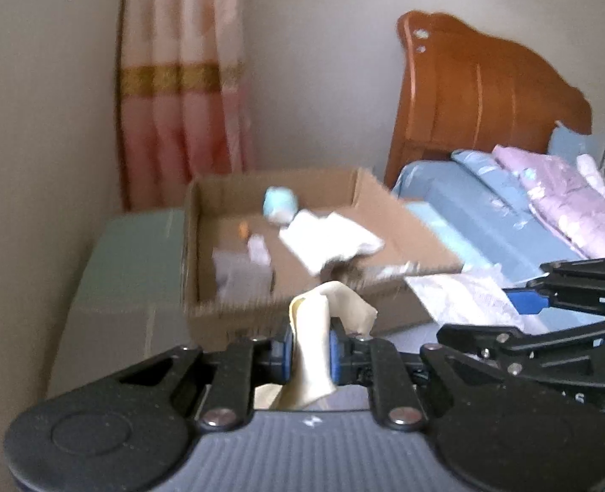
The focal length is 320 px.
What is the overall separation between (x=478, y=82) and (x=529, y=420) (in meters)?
1.43

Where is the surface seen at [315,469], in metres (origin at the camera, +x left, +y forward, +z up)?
(-0.002, 0.045, -0.039)

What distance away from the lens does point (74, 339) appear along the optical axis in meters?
0.25

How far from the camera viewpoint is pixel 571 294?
150 mm

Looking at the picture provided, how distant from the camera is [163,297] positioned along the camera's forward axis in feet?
1.03

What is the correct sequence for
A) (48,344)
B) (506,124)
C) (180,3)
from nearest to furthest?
(48,344), (180,3), (506,124)

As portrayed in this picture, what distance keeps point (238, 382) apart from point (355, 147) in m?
1.28

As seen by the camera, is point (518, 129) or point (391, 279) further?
point (518, 129)

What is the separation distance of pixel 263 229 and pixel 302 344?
0.30 metres

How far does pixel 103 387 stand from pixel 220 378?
0.105 ft

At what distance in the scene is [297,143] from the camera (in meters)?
1.17

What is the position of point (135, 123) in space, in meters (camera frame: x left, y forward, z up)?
(0.367, 0.586, 0.268)

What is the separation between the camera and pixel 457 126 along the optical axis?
1.10 meters

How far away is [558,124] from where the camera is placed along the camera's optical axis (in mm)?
1169

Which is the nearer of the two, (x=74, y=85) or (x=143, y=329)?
(x=143, y=329)

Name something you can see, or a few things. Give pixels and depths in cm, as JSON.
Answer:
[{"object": "checked sheet", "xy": [125, 261], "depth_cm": 35.6}, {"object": "yellow cloth", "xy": [316, 346], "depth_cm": 12.9}]

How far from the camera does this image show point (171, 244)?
15.39 inches

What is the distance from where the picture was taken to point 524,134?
1.21m
